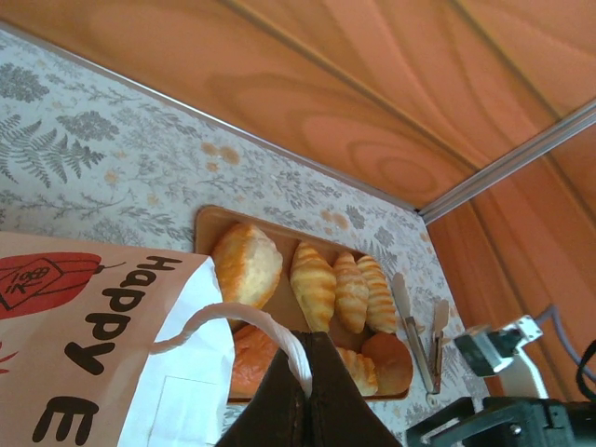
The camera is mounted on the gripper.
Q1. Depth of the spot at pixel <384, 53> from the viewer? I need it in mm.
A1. 642

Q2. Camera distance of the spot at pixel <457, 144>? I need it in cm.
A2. 86.0

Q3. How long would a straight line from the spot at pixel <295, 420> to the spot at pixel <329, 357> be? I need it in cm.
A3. 2.1

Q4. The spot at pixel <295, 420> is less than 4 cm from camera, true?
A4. Nope.

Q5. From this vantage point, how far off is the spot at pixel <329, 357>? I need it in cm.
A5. 7.5

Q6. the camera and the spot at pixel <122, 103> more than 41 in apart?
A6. Nope.

